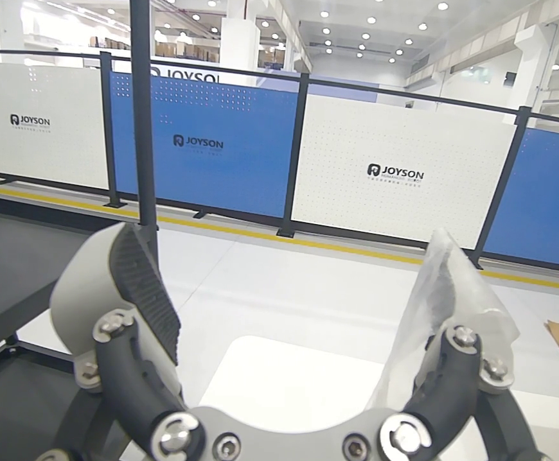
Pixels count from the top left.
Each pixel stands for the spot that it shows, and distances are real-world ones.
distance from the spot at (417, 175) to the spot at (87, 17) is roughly 5.23 m
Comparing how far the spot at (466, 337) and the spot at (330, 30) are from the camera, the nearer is the spot at (466, 337).
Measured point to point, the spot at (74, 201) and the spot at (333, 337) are 2.33 m apart.
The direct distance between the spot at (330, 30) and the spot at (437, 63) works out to 2.33 m.
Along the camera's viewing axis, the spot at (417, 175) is 2.14 m out.
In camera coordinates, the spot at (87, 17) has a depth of 4.43 m.
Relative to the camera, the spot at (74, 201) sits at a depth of 2.51 m.
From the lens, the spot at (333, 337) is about 1.39 m away.
